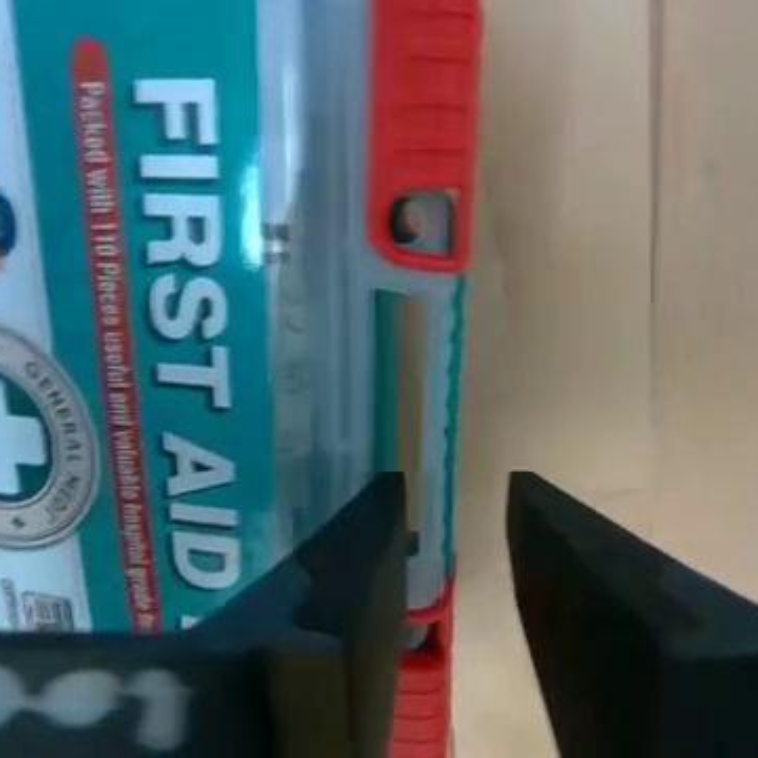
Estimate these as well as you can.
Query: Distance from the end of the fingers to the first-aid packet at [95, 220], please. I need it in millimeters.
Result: 70
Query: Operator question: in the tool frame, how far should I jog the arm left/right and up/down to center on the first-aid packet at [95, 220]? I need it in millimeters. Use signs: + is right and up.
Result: [-55, 44]
